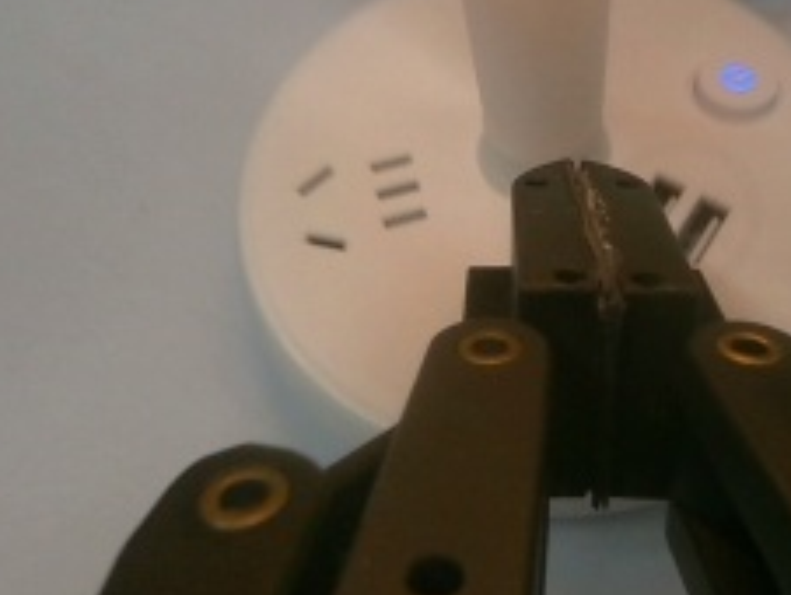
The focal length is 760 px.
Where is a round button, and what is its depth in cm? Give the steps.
Pixel: (733, 89)
Endpoints: (694, 87), (778, 87)
Apparent span = 778 − 694 = 84 px
True span ≈ 1.6 cm
Depth = focal length × true span ÷ apparent span = 760 × 1.6 ÷ 84 = 14.5 cm
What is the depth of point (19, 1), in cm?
22.1
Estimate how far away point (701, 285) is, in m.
0.080
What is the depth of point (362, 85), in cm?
15.4
